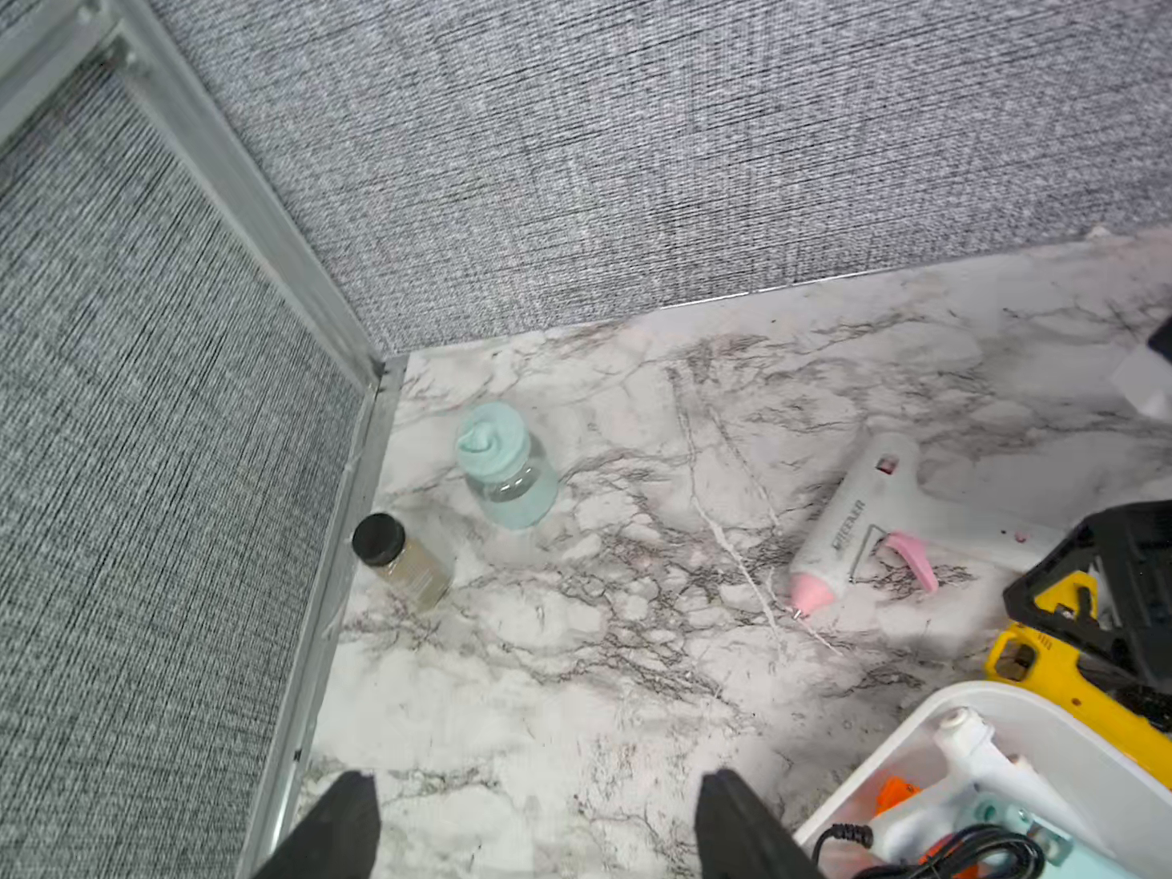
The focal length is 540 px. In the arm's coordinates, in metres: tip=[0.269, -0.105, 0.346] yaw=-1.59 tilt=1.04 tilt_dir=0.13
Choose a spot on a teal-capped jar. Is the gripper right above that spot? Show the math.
Teal-capped jar: at (502, 465)
Going straight down, the gripper lands at: (647, 831)
Error right in the picture ≈ -0.085 m
Error up in the picture ≈ 0.246 m
Picture right, in the arm's axes = (cos(yaw), sin(yaw)) = (cos(-1.59), sin(-1.59)) = (-0.019, -1.000)
Picture up, in the arm's axes = (-sin(yaw), cos(yaw)) = (1.000, -0.019)
Move = error right × picture right + error up × picture up = -0.085 × (-0.019, -1.000) + 0.246 × (1.000, -0.019) = (0.248, 0.080) m
Target = tip + move = (0.269, -0.105) + (0.248, 0.080) = (0.517, -0.025) m
Length of the move = √(0.248² + 0.080²) = 0.261 m
Lined up (within 0.02 m)? 0.261 ≥ 0.02, so no
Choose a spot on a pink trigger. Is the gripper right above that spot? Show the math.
Pink trigger: at (917, 560)
Going straight down, the gripper lands at: (647, 831)
Error right in the picture ≈ 0.214 m
Error up in the picture ≈ 0.158 m
Picture right, in the arm's axes = (cos(yaw), sin(yaw)) = (cos(-1.59), sin(-1.59)) = (-0.019, -1.000)
Picture up, in the arm's axes = (-sin(yaw), cos(yaw)) = (1.000, -0.019)
Move = error right × picture right + error up × picture up = 0.214 × (-0.019, -1.000) + 0.158 × (1.000, -0.019) = (0.154, -0.217) m
Target = tip + move = (0.269, -0.105) + (0.154, -0.217) = (0.423, -0.322) m
Length of the move = √(0.154² + (-0.217)²) = 0.266 m
Lined up (within 0.02 m)? 0.266 ≥ 0.02, so no
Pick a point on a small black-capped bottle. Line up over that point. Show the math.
Small black-capped bottle: at (398, 554)
Going straight down, the gripper lands at: (647, 831)
Error right in the picture ≈ -0.175 m
Error up in the picture ≈ 0.184 m
Picture right, in the arm's axes = (cos(yaw), sin(yaw)) = (cos(-1.59), sin(-1.59)) = (-0.019, -1.000)
Picture up, in the arm's axes = (-sin(yaw), cos(yaw)) = (1.000, -0.019)
Move = error right × picture right + error up × picture up = -0.175 × (-0.019, -1.000) + 0.184 × (1.000, -0.019) = (0.187, 0.172) m
Target = tip + move = (0.269, -0.105) + (0.187, 0.172) = (0.456, 0.067) m
Length of the move = √(0.187² + 0.172²) = 0.254 m
Lined up before the move (within 0.02 m)? 0.254 ≥ 0.02, so no
